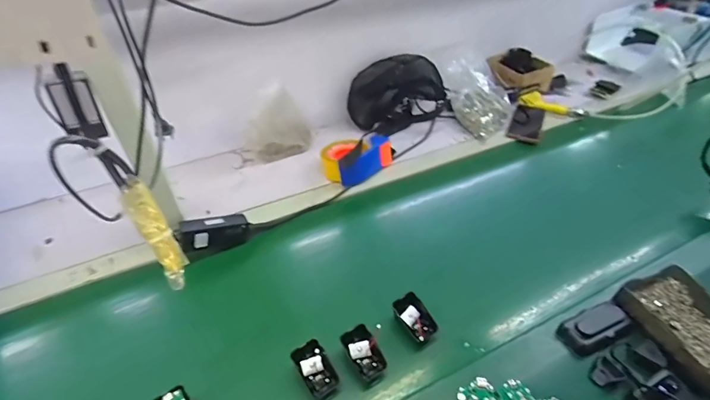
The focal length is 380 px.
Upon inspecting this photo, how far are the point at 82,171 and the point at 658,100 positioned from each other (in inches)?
61.73

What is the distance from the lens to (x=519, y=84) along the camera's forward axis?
42.56 inches

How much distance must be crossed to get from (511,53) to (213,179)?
0.941m

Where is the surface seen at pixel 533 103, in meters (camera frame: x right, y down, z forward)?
(0.505, -0.272, 1.088)

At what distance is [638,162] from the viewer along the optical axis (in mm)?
958

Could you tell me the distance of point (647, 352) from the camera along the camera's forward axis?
21.15 inches

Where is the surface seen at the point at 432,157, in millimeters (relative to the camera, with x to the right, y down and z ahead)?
(183, -101, 915)

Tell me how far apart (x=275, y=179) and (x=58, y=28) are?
0.723 m

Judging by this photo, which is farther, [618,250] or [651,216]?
[618,250]

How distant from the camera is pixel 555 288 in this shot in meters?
1.364

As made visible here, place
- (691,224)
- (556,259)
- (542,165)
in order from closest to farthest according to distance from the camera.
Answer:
(691,224), (542,165), (556,259)

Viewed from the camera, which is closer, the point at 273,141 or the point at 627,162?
the point at 273,141

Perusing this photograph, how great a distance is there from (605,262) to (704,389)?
810 mm

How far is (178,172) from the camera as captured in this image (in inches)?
32.65

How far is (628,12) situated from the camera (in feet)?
4.929

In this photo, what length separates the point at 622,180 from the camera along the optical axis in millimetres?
1016

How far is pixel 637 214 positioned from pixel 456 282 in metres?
0.597

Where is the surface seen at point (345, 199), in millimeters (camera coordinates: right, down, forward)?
(-19, -1, 813)

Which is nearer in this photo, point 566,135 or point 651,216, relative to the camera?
point 566,135

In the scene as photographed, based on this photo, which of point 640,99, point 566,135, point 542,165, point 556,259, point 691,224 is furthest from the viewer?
point 556,259

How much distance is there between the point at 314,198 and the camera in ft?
2.632

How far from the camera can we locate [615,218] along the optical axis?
1.130 metres

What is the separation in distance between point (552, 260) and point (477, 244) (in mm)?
257
